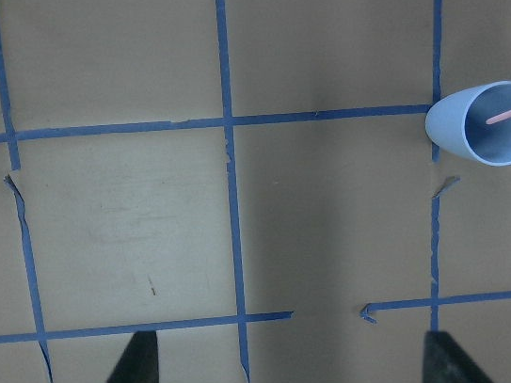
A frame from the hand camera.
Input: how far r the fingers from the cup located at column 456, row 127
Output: 32.8 centimetres
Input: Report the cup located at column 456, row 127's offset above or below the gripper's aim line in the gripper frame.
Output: up: 8.3 centimetres
